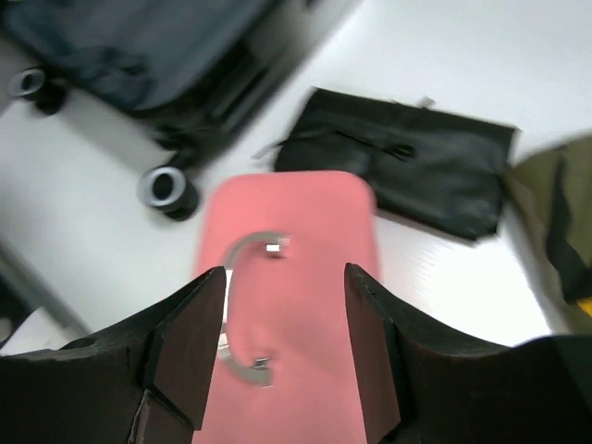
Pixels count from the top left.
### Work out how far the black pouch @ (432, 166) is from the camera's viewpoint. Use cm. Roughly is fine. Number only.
36

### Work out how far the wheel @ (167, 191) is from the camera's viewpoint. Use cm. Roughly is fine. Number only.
40

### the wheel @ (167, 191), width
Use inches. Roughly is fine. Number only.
3

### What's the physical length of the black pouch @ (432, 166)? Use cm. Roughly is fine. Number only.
22

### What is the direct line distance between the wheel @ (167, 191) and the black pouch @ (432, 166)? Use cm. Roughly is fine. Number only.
28

